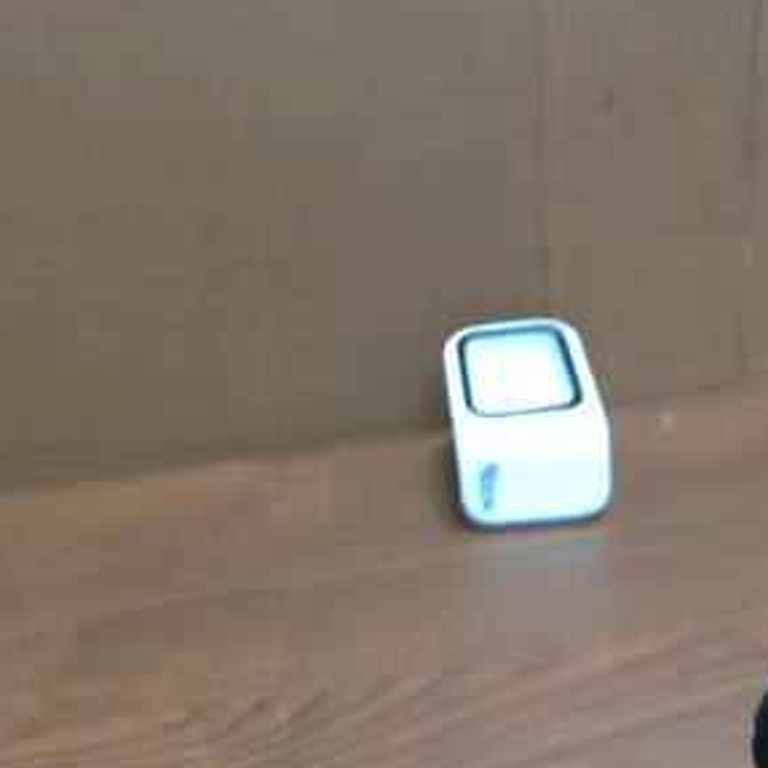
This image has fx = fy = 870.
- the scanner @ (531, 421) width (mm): 91
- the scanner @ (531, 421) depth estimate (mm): 515
